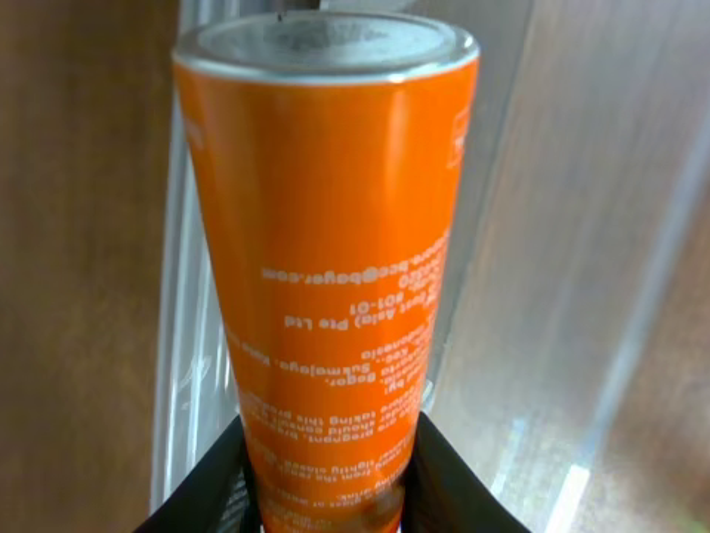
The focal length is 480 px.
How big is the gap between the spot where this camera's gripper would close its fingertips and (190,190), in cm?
15.1

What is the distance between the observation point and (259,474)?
0.077 meters

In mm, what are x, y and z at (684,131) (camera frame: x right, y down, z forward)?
(155, -64, 231)

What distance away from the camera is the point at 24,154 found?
0.651 ft

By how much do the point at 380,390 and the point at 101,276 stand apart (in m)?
0.198

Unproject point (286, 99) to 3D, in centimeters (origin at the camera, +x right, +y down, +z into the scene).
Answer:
(-0.6, -1.5, 4.3)

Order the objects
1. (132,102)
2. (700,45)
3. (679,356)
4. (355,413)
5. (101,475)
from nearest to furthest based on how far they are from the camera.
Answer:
1. (355,413)
2. (132,102)
3. (700,45)
4. (101,475)
5. (679,356)

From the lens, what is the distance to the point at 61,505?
25.2 centimetres

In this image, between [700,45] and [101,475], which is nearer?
[700,45]

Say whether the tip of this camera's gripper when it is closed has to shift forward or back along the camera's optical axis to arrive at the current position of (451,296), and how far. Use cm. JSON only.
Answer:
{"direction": "forward", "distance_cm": 14.8}

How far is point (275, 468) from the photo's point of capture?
0.071m

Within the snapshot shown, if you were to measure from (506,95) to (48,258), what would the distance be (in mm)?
220

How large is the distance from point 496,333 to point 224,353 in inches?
5.47

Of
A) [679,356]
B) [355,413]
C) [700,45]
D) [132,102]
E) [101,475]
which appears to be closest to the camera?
[355,413]

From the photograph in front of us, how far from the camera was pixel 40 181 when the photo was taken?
0.202 m

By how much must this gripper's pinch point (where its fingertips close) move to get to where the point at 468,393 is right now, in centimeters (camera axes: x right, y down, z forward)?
(6.5, 3.4, 16.5)

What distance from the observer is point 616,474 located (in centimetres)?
29.1

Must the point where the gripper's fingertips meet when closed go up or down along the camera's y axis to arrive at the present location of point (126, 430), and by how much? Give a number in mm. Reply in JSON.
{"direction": "down", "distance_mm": 51}

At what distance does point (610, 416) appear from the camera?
10.90 inches

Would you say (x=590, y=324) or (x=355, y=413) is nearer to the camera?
(x=355, y=413)

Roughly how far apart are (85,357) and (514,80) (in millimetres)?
239

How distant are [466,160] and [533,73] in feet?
0.153

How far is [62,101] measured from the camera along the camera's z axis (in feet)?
0.637

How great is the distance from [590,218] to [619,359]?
83 mm

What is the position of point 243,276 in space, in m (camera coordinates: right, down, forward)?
(-0.013, 0.001, 0.056)

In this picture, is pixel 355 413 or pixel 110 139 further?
pixel 110 139

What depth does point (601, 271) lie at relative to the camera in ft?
0.814
